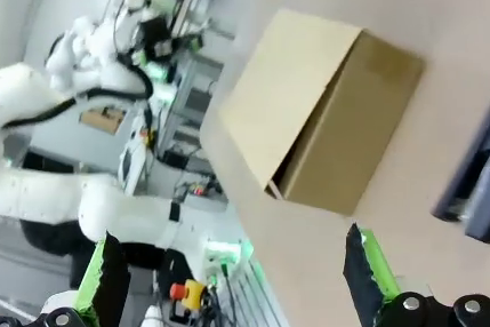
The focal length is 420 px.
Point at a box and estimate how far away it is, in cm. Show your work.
Position in the image: (312, 110)
Edges: (271, 191), (355, 26)
Span in pixels = √((355 - 271)² + (191 - 26)²) = 185 px
Physical span ≈ 18.4 cm
Depth = focal length · physical span / span in pixels = 420 · 18.4 / 185 = 41.8 cm
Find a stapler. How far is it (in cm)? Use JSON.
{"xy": [480, 198], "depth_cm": 26.0}
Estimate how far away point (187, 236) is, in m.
0.919
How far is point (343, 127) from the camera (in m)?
0.401
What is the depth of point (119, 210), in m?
0.824
